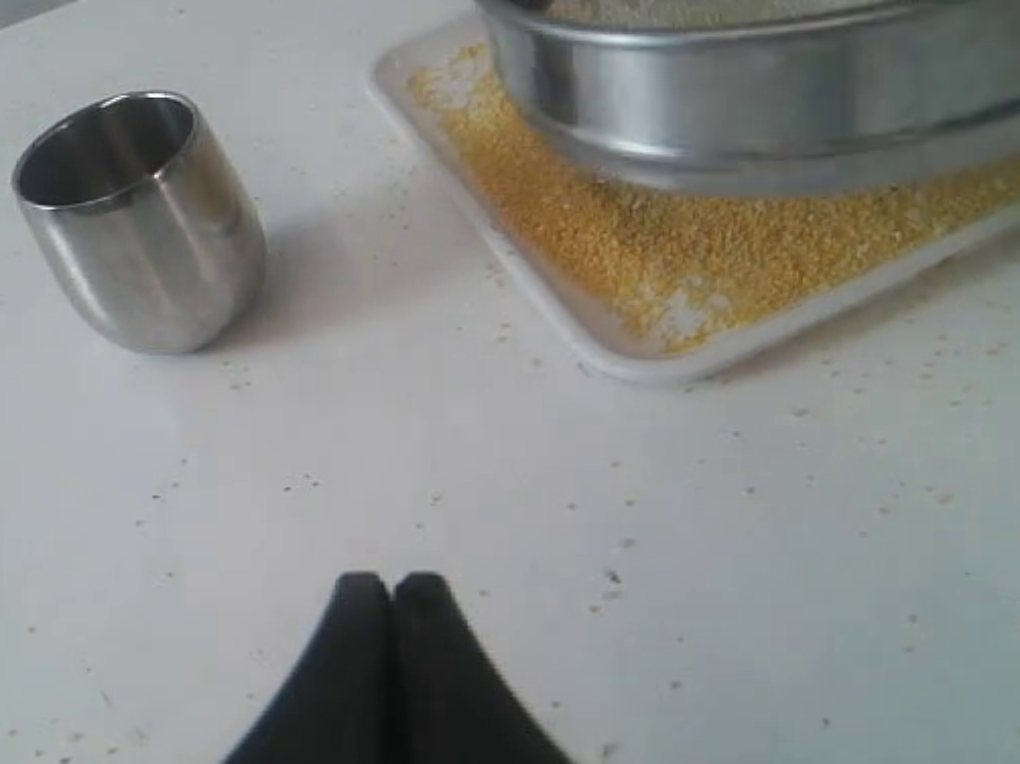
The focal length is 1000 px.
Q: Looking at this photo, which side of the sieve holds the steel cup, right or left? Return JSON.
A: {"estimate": "left"}
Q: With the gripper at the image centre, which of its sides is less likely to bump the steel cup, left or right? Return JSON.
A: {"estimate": "right"}
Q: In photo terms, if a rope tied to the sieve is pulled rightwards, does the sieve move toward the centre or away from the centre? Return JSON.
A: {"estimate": "away from the centre"}
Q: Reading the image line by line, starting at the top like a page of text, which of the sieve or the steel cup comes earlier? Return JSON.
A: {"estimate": "the sieve"}
